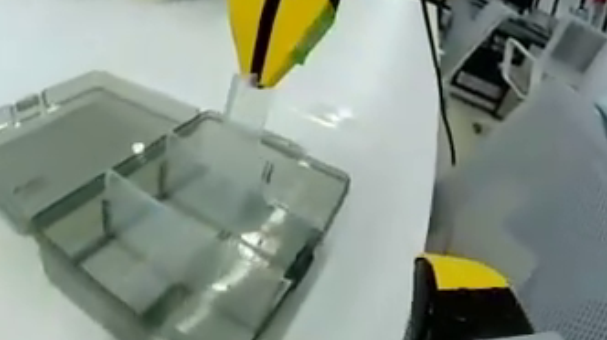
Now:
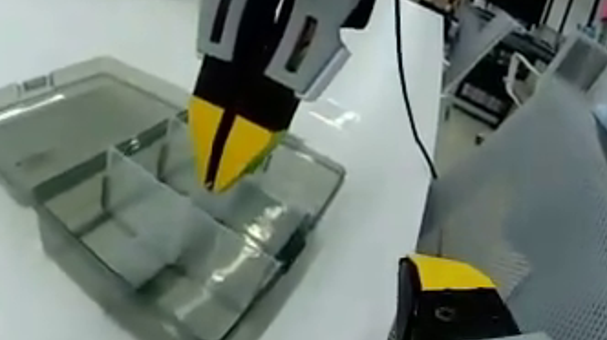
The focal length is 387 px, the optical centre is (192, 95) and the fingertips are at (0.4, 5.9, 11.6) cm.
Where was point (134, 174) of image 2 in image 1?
[133, 195]
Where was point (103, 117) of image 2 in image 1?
[99, 135]
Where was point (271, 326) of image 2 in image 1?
out of view
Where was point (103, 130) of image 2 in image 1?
[100, 150]
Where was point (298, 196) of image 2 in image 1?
[303, 207]
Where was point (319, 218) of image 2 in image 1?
[325, 230]
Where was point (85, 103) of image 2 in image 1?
[79, 120]
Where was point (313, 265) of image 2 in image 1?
[321, 277]
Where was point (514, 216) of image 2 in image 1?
[522, 213]
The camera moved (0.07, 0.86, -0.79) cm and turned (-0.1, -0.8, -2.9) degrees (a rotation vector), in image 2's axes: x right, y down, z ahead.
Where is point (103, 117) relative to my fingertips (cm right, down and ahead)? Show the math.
Same point in image 1: (99, 135)
Lens distortion: small
With the camera's turn undone = (99, 135) rotated by (0.1, 0.8, 2.9) degrees = (103, 130)
Parallax in y = 130 - 117 = 13 px
Pixels from centre = 130 - 95 = 35 px
Depth = (focal length * move down - pixels from centre * move ahead) / parallax = (387 * 0.86 - 35 * (-0.79)) / 13 = (332.82 - (-27.65)) / 13 = 360.47 / 13 = 27.7 cm
Right of the camera: about -6.6 cm
Down from the camera: about 1.7 cm
Offset = (right, down, depth) - fingertips = (-6.6, 1.7, 27.7) - (0.4, 5.9, 11.6) = (-7.0, -4.2, 16.1) cm
Would closing now pinch that exact spot? no
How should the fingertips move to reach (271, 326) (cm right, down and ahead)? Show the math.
Same point in image 1: out of view, so can't triangulate
Estimated depth: about 17.8 cm
Right of the camera: about 4.2 cm
Down from the camera: about 12.4 cm
Offset = (right, down, depth) - fingertips = (4.2, 12.4, 17.8) - (0.4, 5.9, 11.6) = (3.8, 6.5, 6.2) cm
Would closing now pinch that exact spot? no
